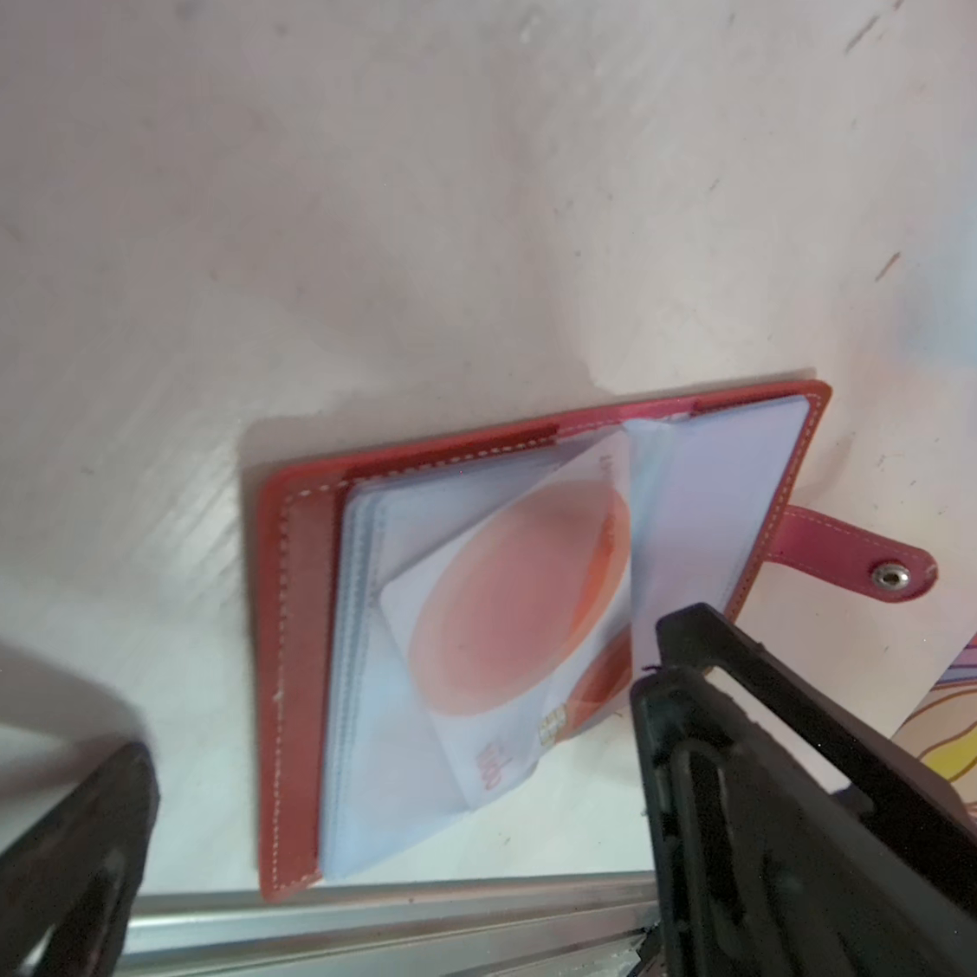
Q1. how much to nudge the hand left or right for the outer red cover at pixel [836, 553]
Give it in m. Positive means right.
A1. +0.128

